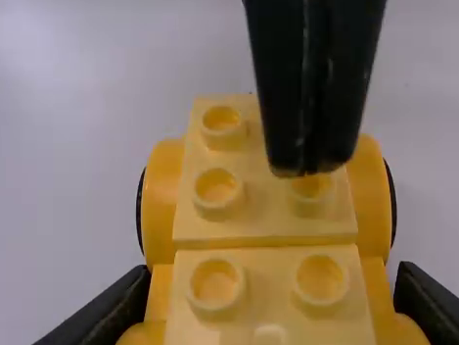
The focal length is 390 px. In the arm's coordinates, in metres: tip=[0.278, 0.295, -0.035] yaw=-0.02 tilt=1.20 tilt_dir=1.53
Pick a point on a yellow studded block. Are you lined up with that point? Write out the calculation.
Yellow studded block: pixel (259, 312)
Spot straight below the gripper: (276, 286)
Error right in the picture: about -0.004 m
Error up in the picture: about -0.017 m
Picture right, in the arm's axes = (cos(yaw), sin(yaw)) = (cos(-0.02), sin(-0.02)) = (1.000, -0.020)
Picture up, in the arm's axes = (-sin(yaw), cos(yaw)) = (0.020, 1.000)
Move = error right * picture right + error up * picture up = -0.004 * (1.000, -0.020) + (-0.017) * (0.020, 1.000) = (-0.004, -0.017) m
Goal = tip + move = (0.278, 0.295) + (-0.004, -0.017) = (0.274, 0.278) m
Distance to move = sqrt((-0.004)^2 + (-0.017)^2) = 0.017 m
Lined up (within 0.02 m)? 0.017 < 0.02, so yes
